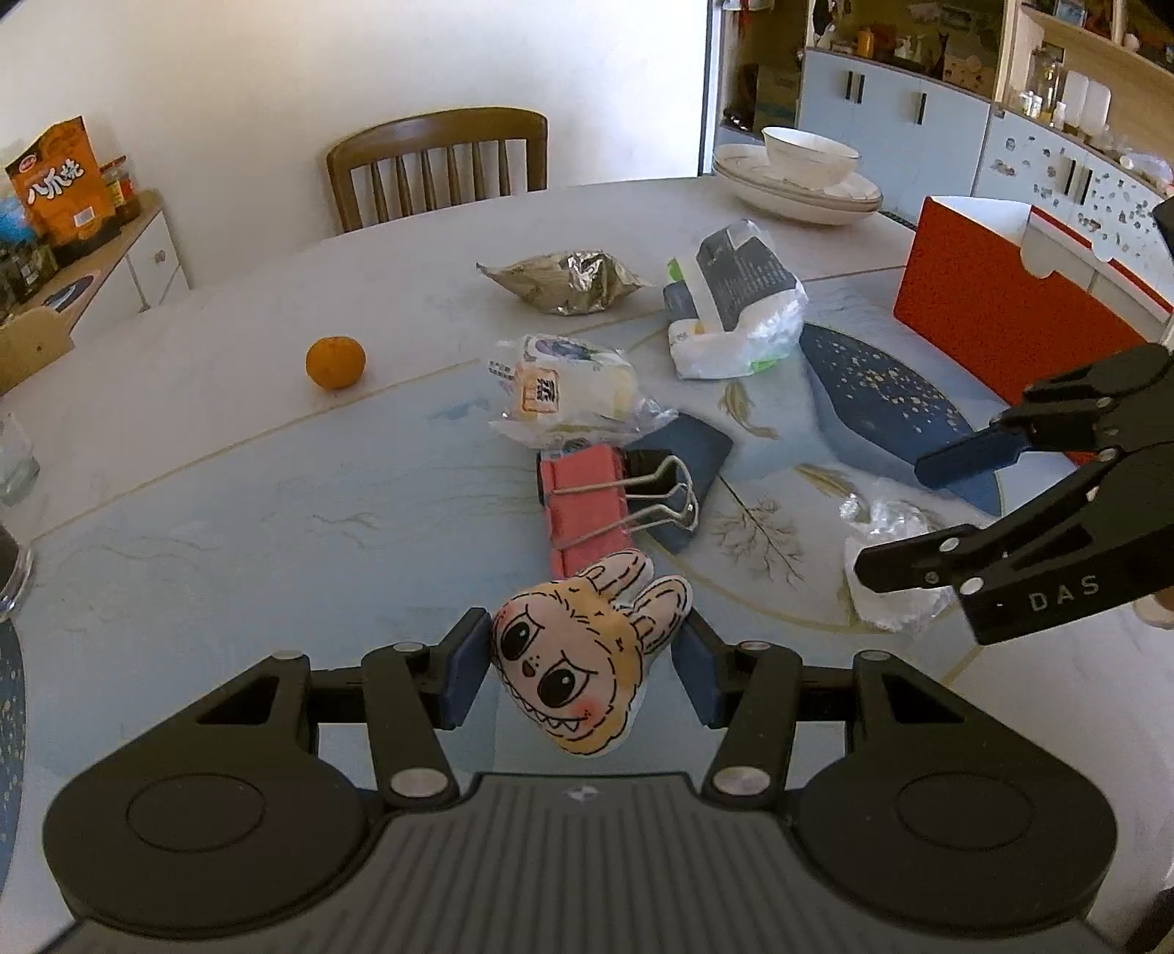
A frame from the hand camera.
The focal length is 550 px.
[request] Would the lens need a shorter focus distance for the toy than for the pink clip? Format: JSON
[reply] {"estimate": "yes"}
[request] Suppose a sound pulse were emitted from the camera. Which would it hit later, the toy or the pink clip? Format: JSON
[reply] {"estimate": "the pink clip"}
